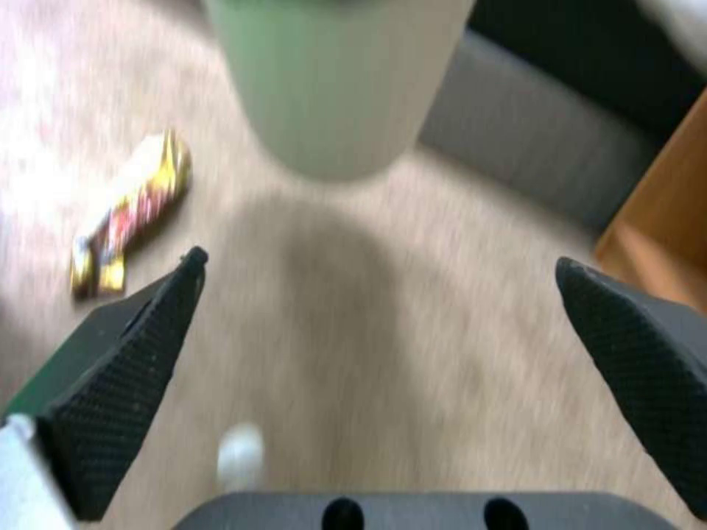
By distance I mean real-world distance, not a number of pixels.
Q1. If I drew a straight line from point 565,165 to point 602,86, how long would it be?
A1. Best guess: 12.7 centimeters.

Q2. Say how far point 520,121 is from point 587,147.
A2. About 13.7 centimeters, straight-line.

Q3. Tell me how far it is between point 564,97 and point 567,106.
A3. approx 1.5 centimeters

Q4. Need depth of point 567,106 from the camera.
A4. It's roughly 66.2 centimeters from the lens.

